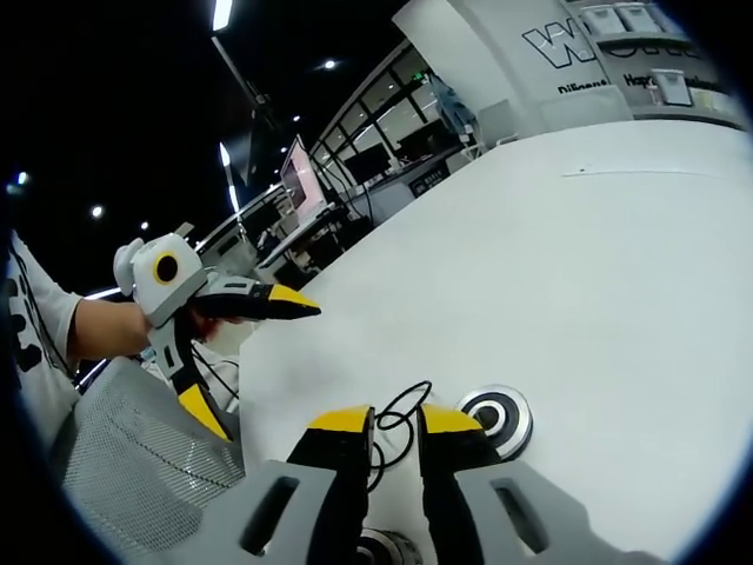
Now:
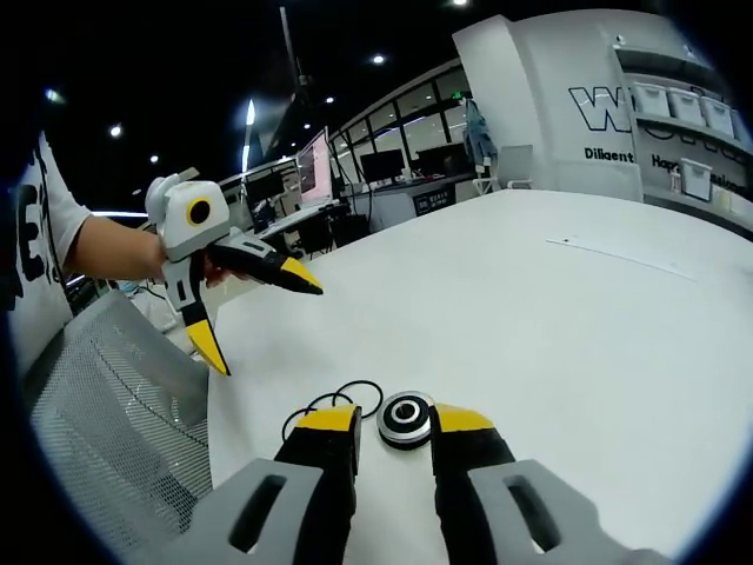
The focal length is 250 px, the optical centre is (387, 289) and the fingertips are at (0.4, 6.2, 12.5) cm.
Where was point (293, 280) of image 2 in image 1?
[286, 307]
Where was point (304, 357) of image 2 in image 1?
[321, 378]
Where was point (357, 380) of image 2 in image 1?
[406, 389]
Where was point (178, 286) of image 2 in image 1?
[165, 353]
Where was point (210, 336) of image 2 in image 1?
[202, 401]
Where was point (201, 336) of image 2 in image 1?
[193, 402]
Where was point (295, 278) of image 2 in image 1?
[287, 304]
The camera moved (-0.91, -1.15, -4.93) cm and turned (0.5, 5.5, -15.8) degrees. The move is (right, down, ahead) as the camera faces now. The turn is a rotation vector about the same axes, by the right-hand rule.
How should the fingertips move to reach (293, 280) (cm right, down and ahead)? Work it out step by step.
Same point in image 1: (286, 307)
Lens distortion: small
Corrected for the turn = (286, 307) rotated by (-0.5, -5.5, 15.8) degrees = (256, 277)
Parallax in x = 256 - 293 = -37 px
Pixels from centre = 256 - 387 = -131 px
Depth = (focal length * move right - pixels from centre * move ahead) / parallax = (250 * (-0.91) - (-131) * (-4.93)) / (-37) = (-227.5 - 645.83) / (-37) = -873.33 / (-37) = 23.6 cm
Right of the camera ~ -9.4 cm
Down from the camera ~ -0.9 cm
From the fingertips = (right, down, depth) - fingertips = (-9.4, -0.9, 23.6) - (0.4, 6.2, 12.5) = (-9.8, -7.1, 11.1) cm
Would closing now pinch that exact spot? no
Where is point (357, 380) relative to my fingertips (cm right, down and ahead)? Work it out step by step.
Same point in image 1: (406, 389)
Lens distortion: small
Corrected for the turn = (406, 389) rotated by (-0.5, -5.5, 15.8) degrees = (354, 390)
Parallax in y = 390 - 380 = 10 px
Pixels from centre = 390 - 289 = 101 px
Depth = (focal length * move down - pixels from centre * move ahead) / parallax = (250 * (-1.15) - 101 * (-4.93)) / 10 = (-287.5 - (-497.93)) / 10 = 210.43 / 10 = 21.0 cm
Right of the camera ~ -2.7 cm
Down from the camera ~ 8.1 cm
From the fingertips = (right, down, depth) - fingertips = (-2.7, 8.1, 21.0) - (0.4, 6.2, 12.5) = (-3.1, 1.9, 8.5) cm
Would closing now pinch that exact spot? no
